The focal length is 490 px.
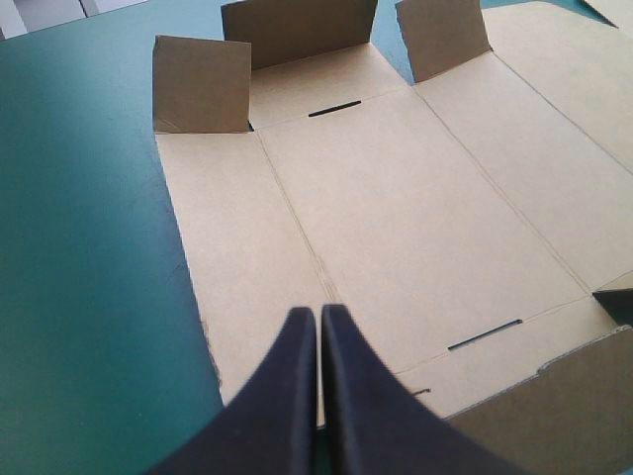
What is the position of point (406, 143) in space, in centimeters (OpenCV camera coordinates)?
(9.1, -6.7, 47.5)

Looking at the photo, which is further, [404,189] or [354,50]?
[354,50]

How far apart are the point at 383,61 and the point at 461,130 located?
13.8 cm

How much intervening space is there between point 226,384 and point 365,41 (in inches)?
16.74

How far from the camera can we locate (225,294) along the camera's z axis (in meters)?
0.377

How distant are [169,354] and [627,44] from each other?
588mm

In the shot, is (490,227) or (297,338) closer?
(297,338)

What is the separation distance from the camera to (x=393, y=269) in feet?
1.261

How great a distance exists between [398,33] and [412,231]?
0.307 m

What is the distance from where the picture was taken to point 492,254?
1.278 ft

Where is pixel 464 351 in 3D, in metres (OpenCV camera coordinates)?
(0.105, 0.096, 0.339)

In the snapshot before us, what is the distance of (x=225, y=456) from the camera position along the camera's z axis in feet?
0.203

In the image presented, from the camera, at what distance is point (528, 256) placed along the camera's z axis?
0.387 m

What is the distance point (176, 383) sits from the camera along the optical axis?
336 millimetres

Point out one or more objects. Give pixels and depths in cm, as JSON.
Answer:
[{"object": "sheet", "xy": [415, 219], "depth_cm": 41.5}]

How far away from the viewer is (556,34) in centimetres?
58.4

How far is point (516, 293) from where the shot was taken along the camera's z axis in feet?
1.204
